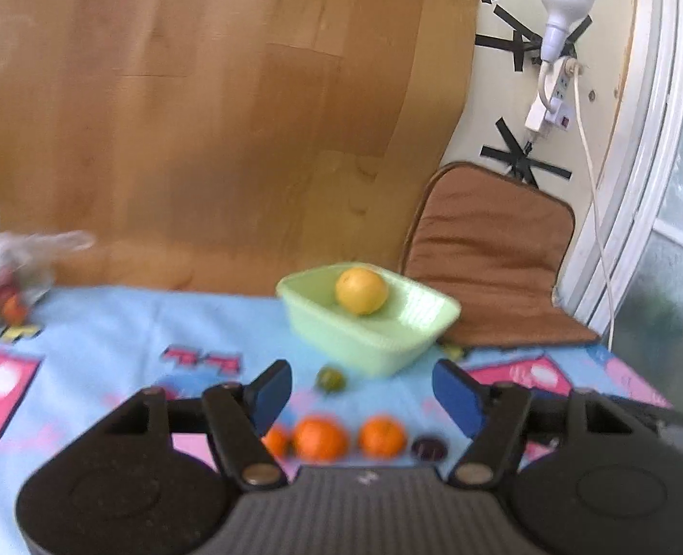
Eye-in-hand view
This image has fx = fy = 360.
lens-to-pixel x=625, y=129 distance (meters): 0.522
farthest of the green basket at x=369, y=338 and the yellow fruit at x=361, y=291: yellow fruit
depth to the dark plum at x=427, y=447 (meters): 0.250
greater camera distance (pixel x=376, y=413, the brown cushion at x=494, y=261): brown cushion at x=494, y=261
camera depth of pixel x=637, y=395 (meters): 0.379
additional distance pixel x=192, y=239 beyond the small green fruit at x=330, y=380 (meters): 0.140
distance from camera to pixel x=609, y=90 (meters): 0.506
